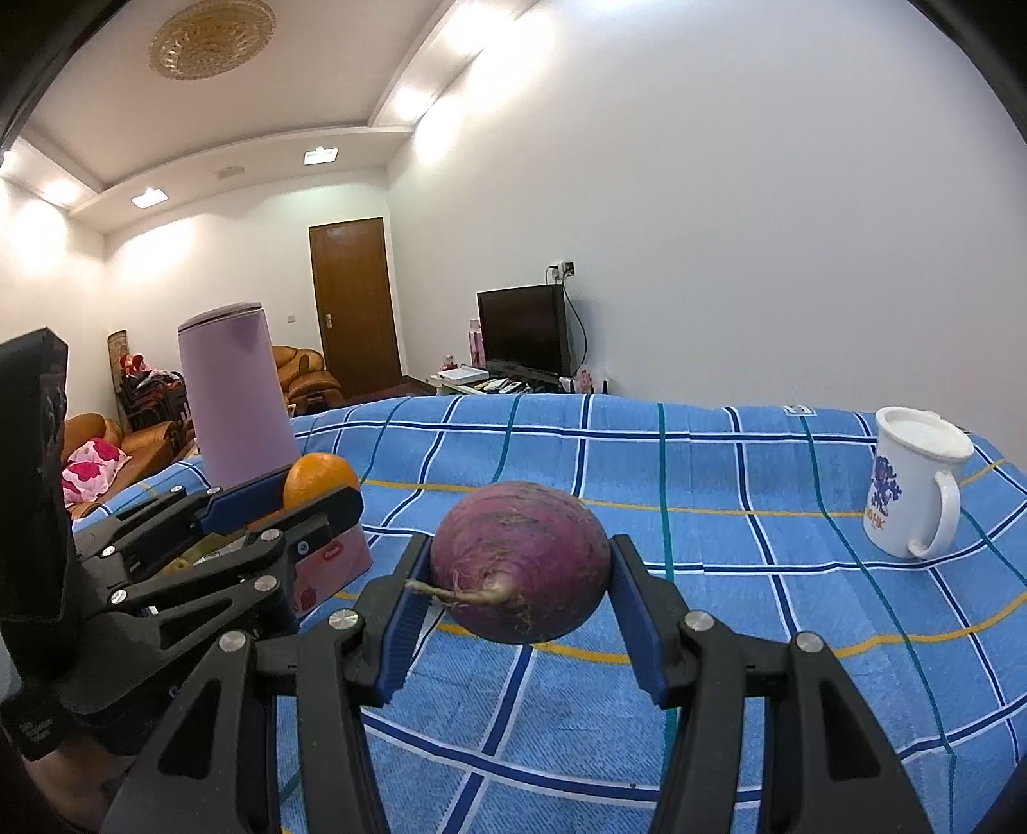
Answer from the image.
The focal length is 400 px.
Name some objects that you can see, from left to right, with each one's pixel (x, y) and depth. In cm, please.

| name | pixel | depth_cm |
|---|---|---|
| light purple cylindrical container | [242, 424] | 37.2 |
| brown leather sofa | [304, 380] | 320.7 |
| orange fruit | [312, 475] | 15.4 |
| ceiling lamp | [321, 154] | 285.9 |
| brown wooden door | [350, 267] | 381.6 |
| black television | [525, 333] | 198.9 |

